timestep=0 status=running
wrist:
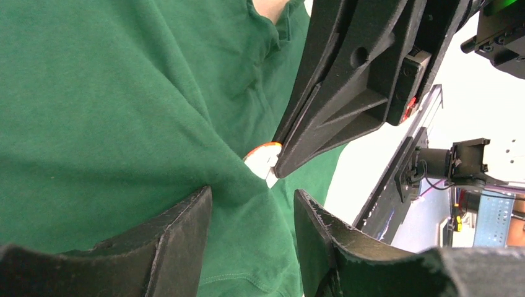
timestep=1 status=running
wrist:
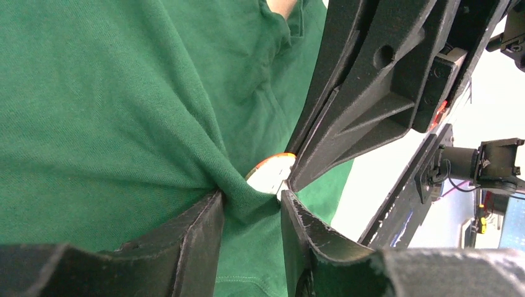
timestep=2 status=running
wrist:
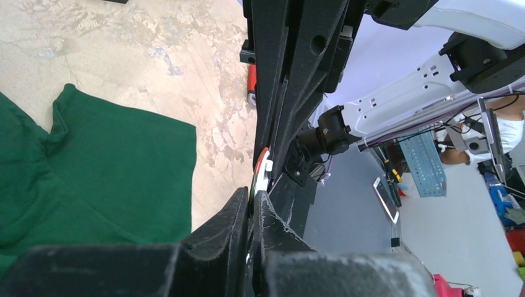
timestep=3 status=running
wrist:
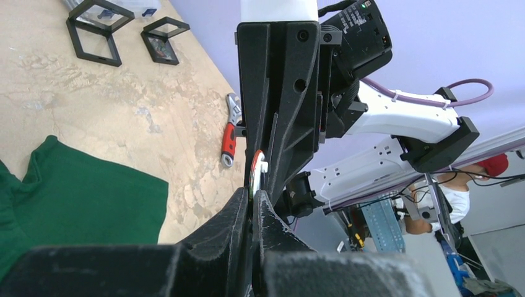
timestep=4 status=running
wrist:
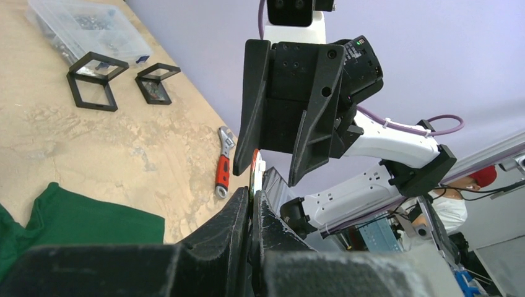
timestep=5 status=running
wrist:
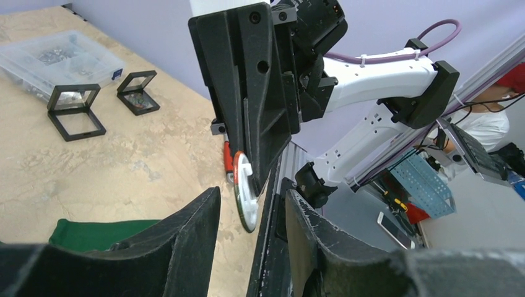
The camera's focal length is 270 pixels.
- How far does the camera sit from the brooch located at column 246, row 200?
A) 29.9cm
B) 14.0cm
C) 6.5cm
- B
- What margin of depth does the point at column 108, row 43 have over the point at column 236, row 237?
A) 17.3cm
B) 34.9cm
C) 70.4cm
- A
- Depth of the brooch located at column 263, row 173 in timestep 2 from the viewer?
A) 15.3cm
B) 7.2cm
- A
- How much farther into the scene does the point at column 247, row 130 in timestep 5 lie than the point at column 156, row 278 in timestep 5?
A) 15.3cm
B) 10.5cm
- B
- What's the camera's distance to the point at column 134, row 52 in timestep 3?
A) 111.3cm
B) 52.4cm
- B
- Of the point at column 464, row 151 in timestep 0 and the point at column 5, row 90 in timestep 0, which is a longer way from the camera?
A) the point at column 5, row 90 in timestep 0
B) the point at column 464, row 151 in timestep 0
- B
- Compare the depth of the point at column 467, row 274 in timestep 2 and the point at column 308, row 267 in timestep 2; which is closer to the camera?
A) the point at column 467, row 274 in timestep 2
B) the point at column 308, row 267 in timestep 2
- B
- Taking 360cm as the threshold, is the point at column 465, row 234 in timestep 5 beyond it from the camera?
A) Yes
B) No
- B
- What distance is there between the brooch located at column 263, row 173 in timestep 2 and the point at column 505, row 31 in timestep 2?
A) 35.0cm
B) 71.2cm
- A
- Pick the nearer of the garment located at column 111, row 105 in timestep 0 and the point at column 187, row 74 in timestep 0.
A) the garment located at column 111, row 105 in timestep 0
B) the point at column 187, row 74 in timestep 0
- A
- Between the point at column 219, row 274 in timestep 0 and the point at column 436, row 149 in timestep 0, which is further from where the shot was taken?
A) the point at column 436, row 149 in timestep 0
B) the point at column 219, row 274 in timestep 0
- A
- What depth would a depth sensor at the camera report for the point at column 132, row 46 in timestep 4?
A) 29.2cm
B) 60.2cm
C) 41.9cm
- B
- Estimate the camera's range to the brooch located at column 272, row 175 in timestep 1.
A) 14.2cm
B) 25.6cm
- A
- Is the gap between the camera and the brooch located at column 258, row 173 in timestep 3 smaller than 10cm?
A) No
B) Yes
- A
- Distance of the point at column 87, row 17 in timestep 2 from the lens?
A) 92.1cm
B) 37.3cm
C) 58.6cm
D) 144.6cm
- B
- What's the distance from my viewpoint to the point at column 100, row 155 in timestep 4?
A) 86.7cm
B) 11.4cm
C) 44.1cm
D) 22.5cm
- C
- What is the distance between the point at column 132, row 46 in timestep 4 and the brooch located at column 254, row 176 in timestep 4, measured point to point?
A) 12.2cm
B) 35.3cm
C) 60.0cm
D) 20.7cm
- C
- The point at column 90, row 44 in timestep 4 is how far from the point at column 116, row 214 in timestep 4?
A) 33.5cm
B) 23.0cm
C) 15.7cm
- A
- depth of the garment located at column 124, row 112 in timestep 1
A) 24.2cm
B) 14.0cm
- B
